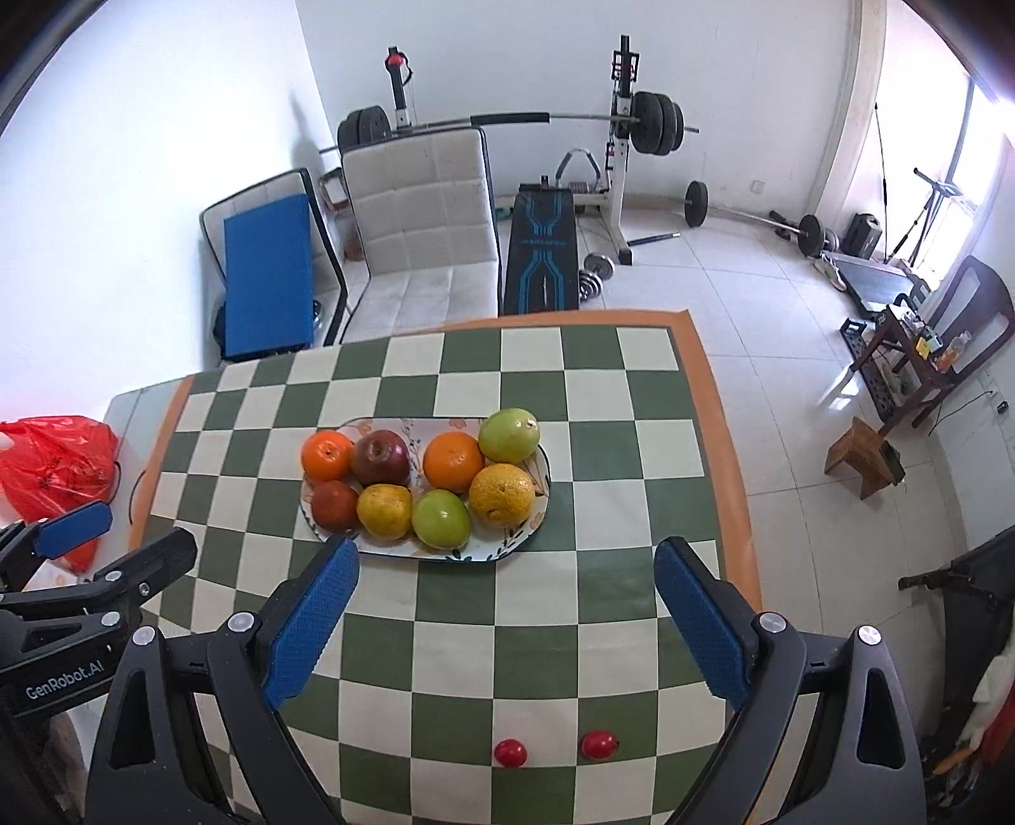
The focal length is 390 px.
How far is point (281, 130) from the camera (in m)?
1.104
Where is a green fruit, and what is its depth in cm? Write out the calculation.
Location: (509, 436)
Opposite edges: (479, 435), (539, 435)
Size in the image = 539 − 479 = 60 px
Actual size ≈ 5.8 cm
Depth = focal length × actual size / size in the image = 390 × 5.8 / 60 = 37.7 cm
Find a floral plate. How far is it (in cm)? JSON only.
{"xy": [488, 542], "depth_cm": 37.4}
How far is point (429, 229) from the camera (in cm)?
98.8
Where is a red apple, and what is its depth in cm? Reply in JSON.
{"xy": [379, 454], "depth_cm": 37.6}
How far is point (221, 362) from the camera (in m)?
0.997
